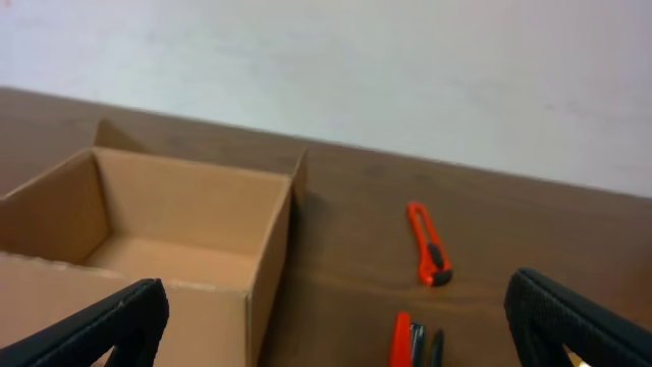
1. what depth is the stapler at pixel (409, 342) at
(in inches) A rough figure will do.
Somewhere near 10 in.
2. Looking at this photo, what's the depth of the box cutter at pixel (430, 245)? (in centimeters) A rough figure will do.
The depth is 38 cm.
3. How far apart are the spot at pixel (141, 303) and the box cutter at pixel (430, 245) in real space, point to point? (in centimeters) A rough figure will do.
34 cm
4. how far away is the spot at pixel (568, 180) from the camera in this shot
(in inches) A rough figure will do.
The spot at pixel (568, 180) sits about 23 in away.
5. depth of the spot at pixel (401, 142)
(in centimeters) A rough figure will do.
About 61 cm from the camera.
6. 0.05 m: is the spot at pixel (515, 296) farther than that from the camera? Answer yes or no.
Yes.
